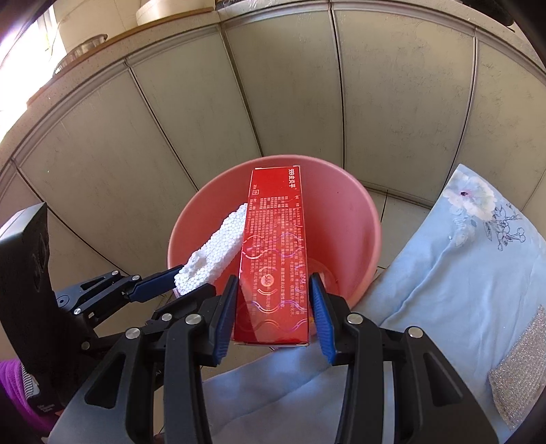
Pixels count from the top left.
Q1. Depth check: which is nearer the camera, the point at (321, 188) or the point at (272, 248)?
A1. point at (272, 248)

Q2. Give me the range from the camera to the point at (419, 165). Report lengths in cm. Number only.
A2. 56.7

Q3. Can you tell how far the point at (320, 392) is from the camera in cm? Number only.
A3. 11.2

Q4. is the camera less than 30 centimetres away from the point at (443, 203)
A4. Yes.

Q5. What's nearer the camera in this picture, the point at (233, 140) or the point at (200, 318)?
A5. point at (200, 318)

